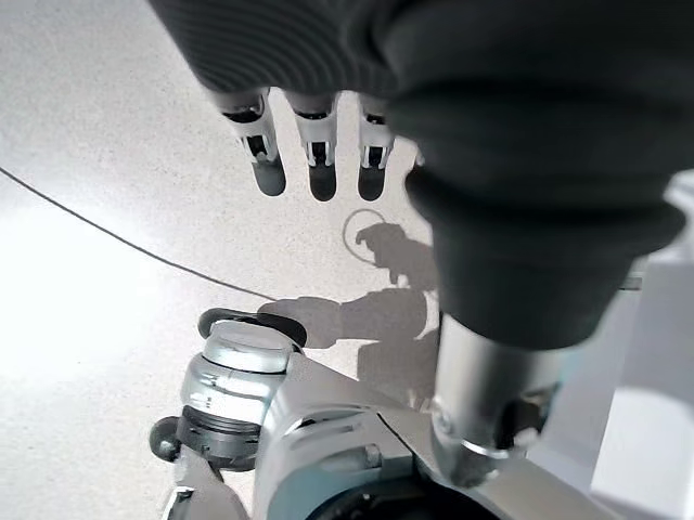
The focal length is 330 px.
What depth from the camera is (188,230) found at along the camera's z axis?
0.56m

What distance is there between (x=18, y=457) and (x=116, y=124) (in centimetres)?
51.9

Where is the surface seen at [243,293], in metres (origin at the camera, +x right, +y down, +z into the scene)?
(-0.182, 0.013, 0.604)

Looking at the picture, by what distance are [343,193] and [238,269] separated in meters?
0.28

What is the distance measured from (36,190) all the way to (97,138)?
0.12m

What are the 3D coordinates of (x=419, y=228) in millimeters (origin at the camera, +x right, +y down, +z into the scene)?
(177, -136, 784)

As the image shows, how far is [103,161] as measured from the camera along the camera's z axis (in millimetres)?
520

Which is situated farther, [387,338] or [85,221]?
[387,338]

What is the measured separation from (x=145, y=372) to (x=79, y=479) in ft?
0.59

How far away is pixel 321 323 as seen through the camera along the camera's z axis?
2.354 ft

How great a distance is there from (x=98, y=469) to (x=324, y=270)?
50.4 centimetres

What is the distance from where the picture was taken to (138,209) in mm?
537

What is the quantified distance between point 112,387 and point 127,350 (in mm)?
59

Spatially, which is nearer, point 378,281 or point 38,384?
point 38,384

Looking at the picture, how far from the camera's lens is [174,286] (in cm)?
56.0

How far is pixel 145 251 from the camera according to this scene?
1.785ft

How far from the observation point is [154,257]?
54.8cm

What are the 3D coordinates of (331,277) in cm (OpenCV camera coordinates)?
(-2.7, -1.7, 71.9)

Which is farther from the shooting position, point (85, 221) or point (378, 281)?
point (378, 281)

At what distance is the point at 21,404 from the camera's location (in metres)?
0.49

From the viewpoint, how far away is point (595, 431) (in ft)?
1.77
